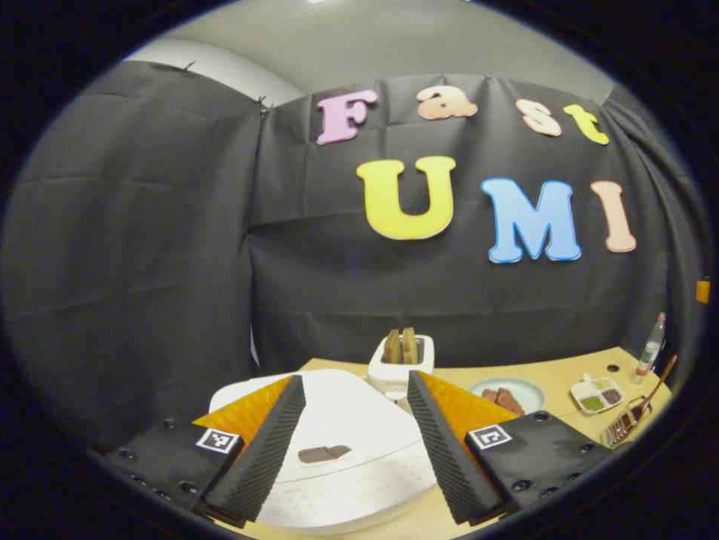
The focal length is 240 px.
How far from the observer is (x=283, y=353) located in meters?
0.97

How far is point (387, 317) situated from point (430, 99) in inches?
38.68

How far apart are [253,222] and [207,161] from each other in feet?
1.29

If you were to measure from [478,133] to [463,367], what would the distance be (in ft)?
3.07

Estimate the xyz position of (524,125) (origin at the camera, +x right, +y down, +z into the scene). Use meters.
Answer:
(0.605, -0.592, 0.552)

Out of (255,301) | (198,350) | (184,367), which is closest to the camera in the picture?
(184,367)

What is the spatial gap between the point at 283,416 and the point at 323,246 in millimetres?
804

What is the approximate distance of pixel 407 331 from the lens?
51.1 centimetres

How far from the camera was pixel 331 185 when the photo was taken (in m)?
0.86

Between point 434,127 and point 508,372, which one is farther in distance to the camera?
point 434,127

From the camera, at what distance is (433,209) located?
718 mm

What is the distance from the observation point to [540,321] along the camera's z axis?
0.60m

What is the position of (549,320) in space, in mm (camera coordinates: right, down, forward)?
(624, 185, 585)

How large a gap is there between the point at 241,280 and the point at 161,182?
1.958ft

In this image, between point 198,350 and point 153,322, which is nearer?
point 153,322

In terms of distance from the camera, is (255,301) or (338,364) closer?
(338,364)

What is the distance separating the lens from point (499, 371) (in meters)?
0.60

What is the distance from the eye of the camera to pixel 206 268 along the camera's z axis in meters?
0.80

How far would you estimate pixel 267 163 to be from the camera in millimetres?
992

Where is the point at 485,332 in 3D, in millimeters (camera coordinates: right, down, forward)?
(415, 231, 684)

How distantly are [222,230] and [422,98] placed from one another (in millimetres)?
1040

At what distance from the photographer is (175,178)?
63.6 cm

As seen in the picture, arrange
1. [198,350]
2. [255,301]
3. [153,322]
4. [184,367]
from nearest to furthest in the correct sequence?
[153,322], [184,367], [198,350], [255,301]
